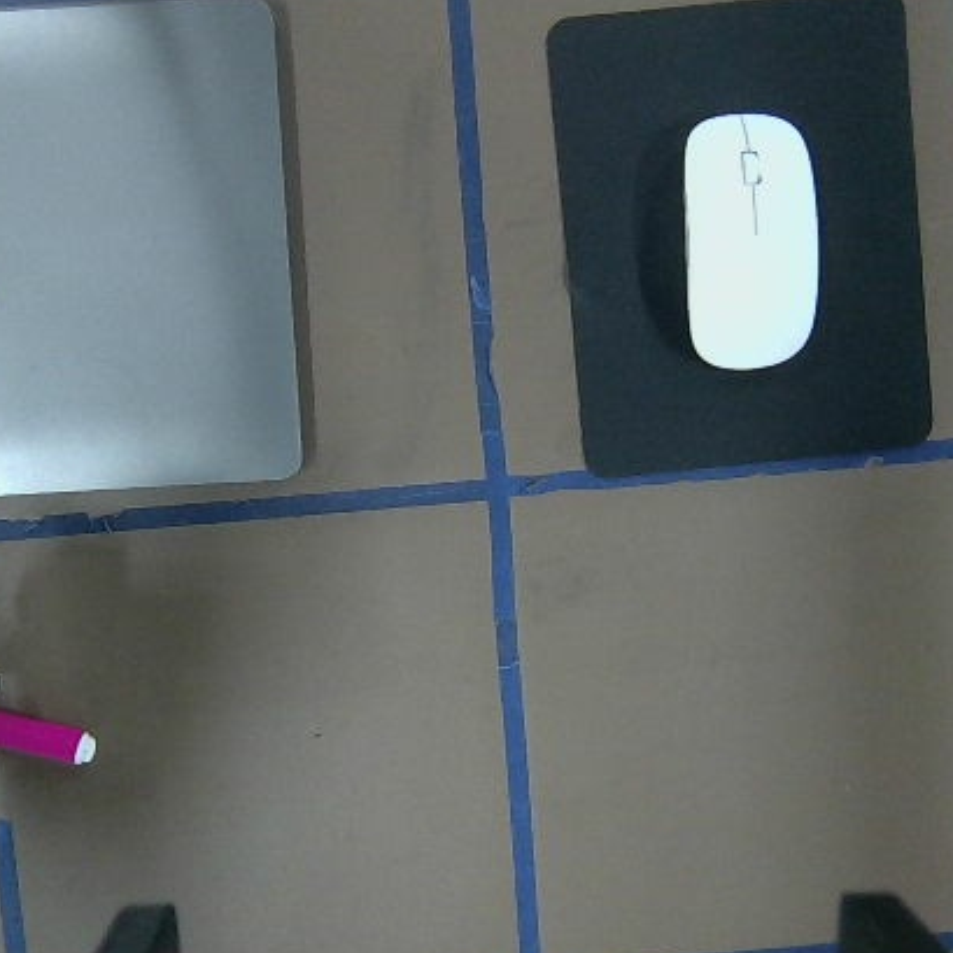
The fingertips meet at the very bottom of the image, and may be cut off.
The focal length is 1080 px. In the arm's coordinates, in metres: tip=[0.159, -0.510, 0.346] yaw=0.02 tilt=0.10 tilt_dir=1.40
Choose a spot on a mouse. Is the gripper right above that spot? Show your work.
Mouse: at (746, 173)
Going straight down, the gripper lands at: (437, 645)
Gap right in the image ≈ 0.139 m
Gap up in the image ≈ 0.207 m
Image right, in the arm's axes = (cos(yaw), sin(yaw)) = (cos(0.02), sin(0.02)) = (1.000, 0.020)
Image up, in the arm's axes = (-sin(yaw), cos(yaw)) = (-0.020, 1.000)
Move = gap right × image right + gap up × image up = 0.139 × (1.000, 0.020) + 0.207 × (-0.020, 1.000) = (0.135, 0.210) m
New position = tip + move = (0.159, -0.510) + (0.135, 0.210) = (0.294, -0.300) m
Length of the move = √(0.135² + 0.210²) = 0.250 m
Lined up (within 0.02 m)? 0.250 ≥ 0.02, so no
